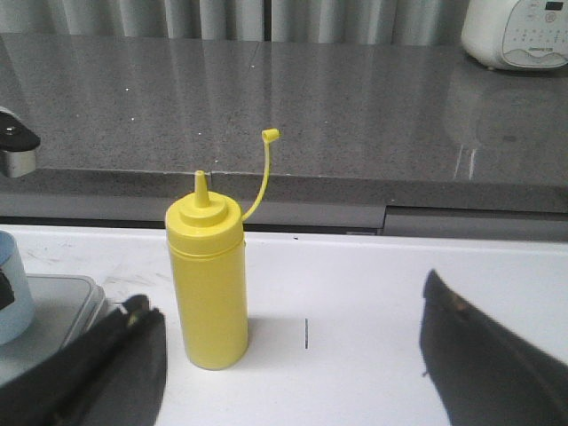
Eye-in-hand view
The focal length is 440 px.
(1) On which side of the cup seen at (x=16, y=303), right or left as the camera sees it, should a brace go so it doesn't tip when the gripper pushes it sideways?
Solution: left
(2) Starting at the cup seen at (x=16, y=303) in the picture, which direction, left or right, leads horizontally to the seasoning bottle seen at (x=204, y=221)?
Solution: right
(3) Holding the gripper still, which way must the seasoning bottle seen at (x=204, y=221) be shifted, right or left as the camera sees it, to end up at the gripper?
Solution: right
